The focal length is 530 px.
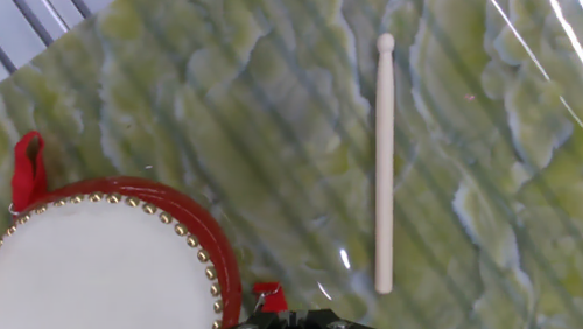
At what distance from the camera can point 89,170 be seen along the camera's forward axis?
0.460 metres

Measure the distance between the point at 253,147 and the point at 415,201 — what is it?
0.153 metres

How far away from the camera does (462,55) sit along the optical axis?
46.8cm

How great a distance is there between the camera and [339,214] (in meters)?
0.470

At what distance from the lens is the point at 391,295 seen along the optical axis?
1.553 ft

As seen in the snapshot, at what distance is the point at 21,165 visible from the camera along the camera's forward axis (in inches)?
17.51

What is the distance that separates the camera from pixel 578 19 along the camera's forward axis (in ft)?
1.542

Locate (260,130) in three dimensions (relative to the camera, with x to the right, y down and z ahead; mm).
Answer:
(-27, -30, 465)

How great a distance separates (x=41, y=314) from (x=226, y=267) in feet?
0.419

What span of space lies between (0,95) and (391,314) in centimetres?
39.1

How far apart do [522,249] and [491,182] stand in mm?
68

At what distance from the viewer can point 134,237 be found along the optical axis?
35.2cm

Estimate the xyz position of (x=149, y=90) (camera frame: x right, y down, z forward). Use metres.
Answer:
(-0.122, -0.064, 0.460)

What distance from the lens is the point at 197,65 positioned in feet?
1.512

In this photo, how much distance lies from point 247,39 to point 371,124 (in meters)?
0.131

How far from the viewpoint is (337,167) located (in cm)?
46.8

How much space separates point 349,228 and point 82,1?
0.989 ft

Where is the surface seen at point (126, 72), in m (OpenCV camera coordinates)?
(-0.142, -0.078, 0.459)
